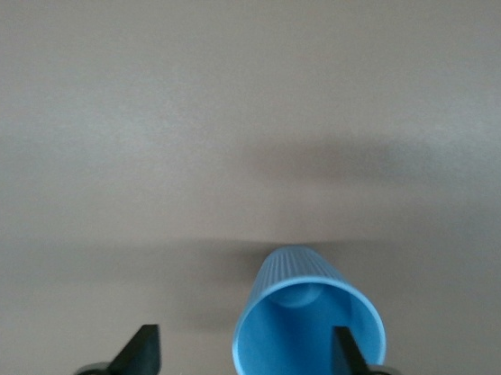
Question: does the gripper need to shift right to line up with the cup located at (309,345)
Answer: Yep.

Question: Work out how far the cup located at (309,345) is from the camera's viewpoint. Measure in m. Just the number.
Answer: 0.233

